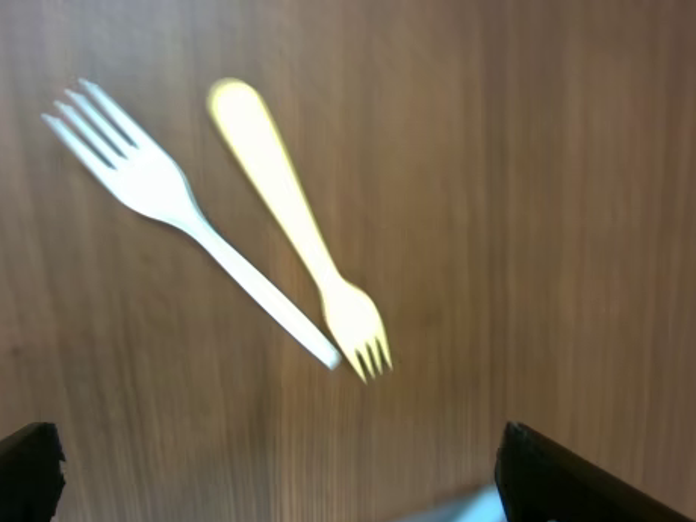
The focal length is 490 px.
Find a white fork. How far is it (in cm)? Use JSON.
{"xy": [135, 168], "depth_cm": 20.7}
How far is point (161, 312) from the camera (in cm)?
22.2
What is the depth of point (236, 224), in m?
0.228
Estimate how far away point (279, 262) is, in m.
0.238
